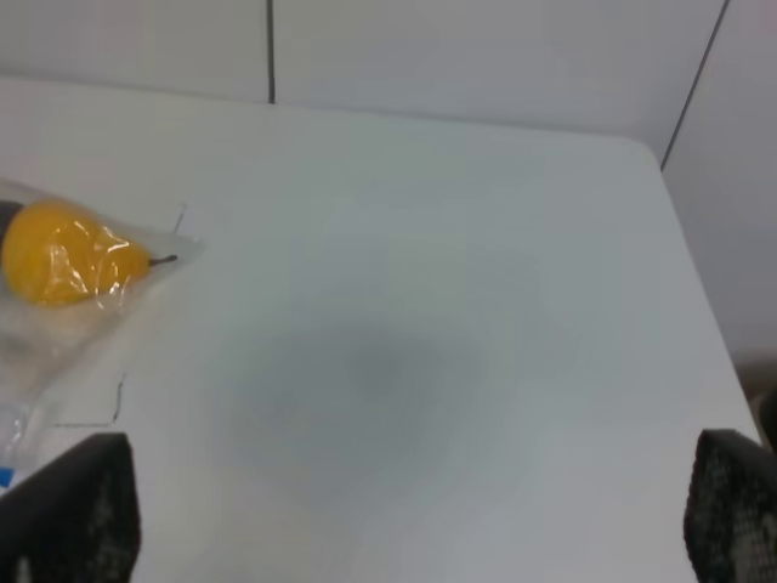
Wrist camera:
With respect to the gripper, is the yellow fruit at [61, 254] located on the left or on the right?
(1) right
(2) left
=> (2)
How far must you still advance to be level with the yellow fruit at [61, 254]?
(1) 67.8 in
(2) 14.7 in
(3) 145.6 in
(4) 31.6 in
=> (2)
